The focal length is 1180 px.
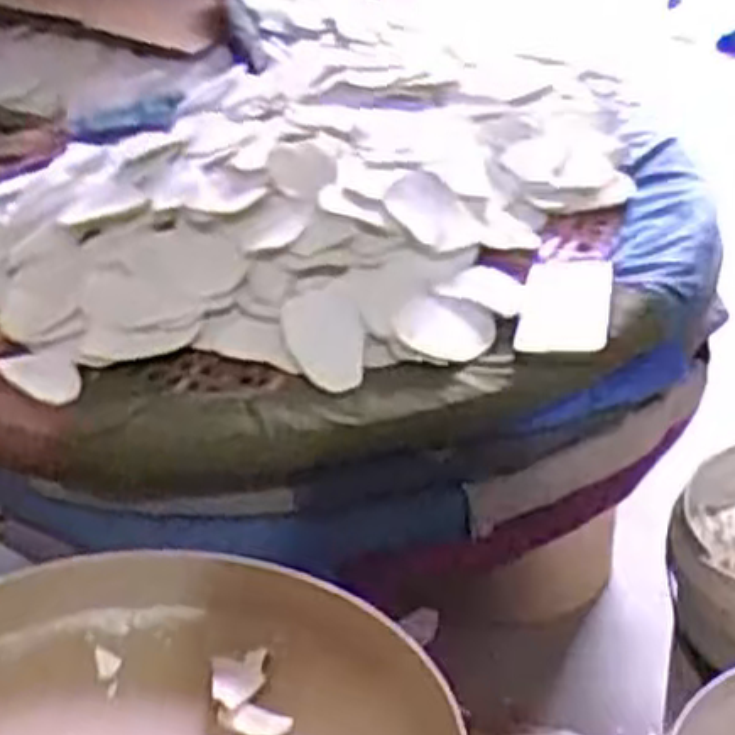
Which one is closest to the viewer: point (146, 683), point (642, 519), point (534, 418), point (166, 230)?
point (146, 683)

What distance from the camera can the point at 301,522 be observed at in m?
0.997

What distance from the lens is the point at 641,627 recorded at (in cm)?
158.1

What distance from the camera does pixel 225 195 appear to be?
1041 millimetres

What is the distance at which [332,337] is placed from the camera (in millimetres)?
972

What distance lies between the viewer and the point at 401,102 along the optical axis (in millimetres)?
1241

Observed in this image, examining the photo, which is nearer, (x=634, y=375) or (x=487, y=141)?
(x=634, y=375)

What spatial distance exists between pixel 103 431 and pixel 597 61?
1.269 m

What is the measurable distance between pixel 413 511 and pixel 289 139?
370mm

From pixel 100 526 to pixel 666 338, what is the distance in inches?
20.63

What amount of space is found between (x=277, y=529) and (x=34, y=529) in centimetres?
26.4

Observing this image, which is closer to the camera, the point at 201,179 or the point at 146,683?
the point at 146,683

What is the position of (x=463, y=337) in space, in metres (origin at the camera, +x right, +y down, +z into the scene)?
(0.079, -0.024, 0.972)

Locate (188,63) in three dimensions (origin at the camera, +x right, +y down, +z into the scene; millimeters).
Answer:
(-271, -457, 1829)

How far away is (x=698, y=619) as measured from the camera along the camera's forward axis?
0.958 m

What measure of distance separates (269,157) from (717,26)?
4.382 feet

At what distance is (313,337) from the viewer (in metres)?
0.974

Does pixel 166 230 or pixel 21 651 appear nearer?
pixel 21 651

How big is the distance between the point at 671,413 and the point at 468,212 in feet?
0.835

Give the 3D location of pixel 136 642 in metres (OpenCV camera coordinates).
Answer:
(-0.123, 0.146, 0.619)

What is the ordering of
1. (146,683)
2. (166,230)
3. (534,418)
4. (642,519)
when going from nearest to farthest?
(146,683) → (534,418) → (166,230) → (642,519)

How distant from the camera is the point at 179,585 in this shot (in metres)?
0.642

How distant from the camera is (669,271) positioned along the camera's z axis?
999 mm
